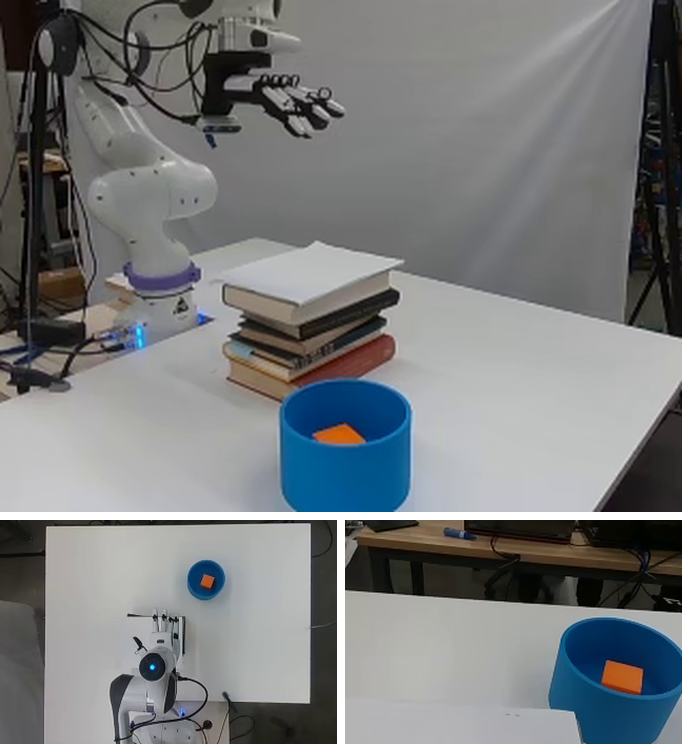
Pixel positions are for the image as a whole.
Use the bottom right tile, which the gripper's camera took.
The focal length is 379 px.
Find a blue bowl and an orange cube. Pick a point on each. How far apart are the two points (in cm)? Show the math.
Blue bowl: pixel (603, 715), depth: about 46.5 cm
Orange cube: pixel (622, 676), depth: about 52.2 cm
Offset across the image: about 6.0 cm
Depth offset = 52.2 - 46.5 = 5.7 cm
Straight-line distance = sqrt(offset across the image^2 + depth offset^2) = sqrt(6.0^2 + 5.7^2) = 8.3 cm
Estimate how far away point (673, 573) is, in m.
1.274
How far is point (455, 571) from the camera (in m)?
2.792
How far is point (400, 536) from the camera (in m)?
1.291
